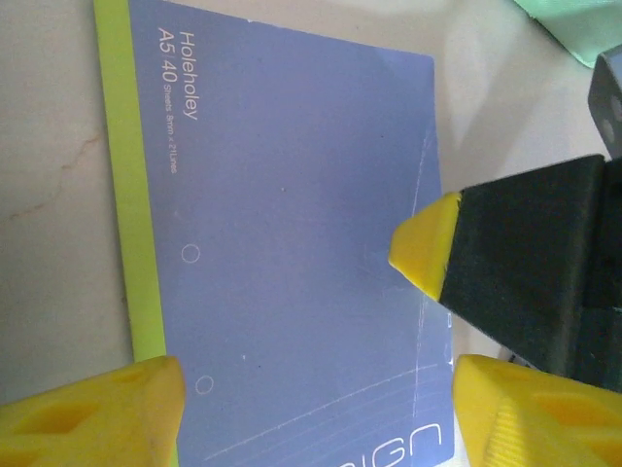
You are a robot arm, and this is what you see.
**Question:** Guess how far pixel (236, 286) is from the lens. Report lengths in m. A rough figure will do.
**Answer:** 0.14 metres

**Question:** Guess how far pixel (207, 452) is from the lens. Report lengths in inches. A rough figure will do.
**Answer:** 5 inches

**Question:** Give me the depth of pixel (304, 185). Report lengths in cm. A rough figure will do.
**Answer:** 16 centimetres

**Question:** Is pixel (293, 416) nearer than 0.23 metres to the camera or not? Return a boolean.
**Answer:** true

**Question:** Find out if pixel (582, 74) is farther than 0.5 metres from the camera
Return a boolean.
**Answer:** false

